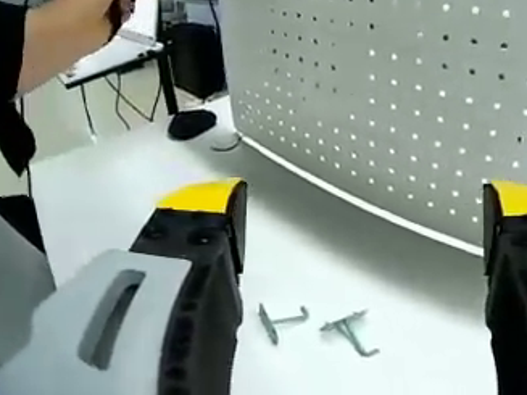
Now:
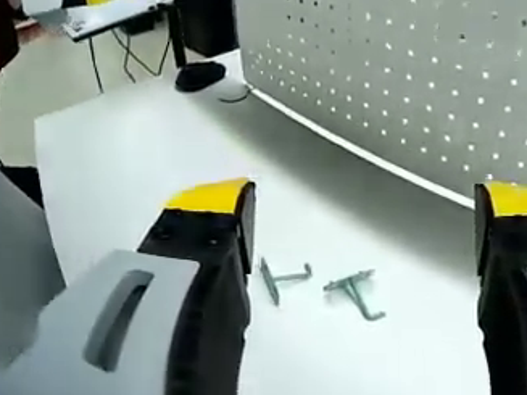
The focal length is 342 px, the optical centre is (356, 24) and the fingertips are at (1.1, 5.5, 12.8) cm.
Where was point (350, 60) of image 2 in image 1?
[337, 113]
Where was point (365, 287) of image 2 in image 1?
[359, 326]
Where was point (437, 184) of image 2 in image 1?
[427, 227]
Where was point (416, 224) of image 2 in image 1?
[408, 266]
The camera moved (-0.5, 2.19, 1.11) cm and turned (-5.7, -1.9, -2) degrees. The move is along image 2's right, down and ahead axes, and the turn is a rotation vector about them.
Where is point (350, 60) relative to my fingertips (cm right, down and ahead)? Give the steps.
Same point in image 1: (337, 113)
Lens distortion: too large to triangulate
Depth ≈ 37.4 cm
Right of the camera = (x - centre x) · depth / focal length = (350 - 356) · 37.4 / 342 = -0.7 cm
Down from the camera = (y - centre y) · depth / focal length = (60 - 24) · 37.4 / 342 = 3.9 cm
From the fingertips = (right, down, depth) - fingertips = (-0.7, 3.9, 37.4) - (1.1, 5.5, 12.8) = (-1.8, -1.6, 24.6) cm
Between the fingers? no
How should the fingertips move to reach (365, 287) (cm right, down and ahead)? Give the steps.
Same point in image 1: (359, 326)
Lens distortion: too large to triangulate
Depth ≈ 22.0 cm
Right of the camera ≈ 0.7 cm
Down from the camera ≈ 21.7 cm
From the fingertips = (right, down, depth) - fingertips = (0.7, 21.7, 22.0) - (1.1, 5.5, 12.8) = (-0.4, 16.2, 9.2) cm
Between the fingers? no
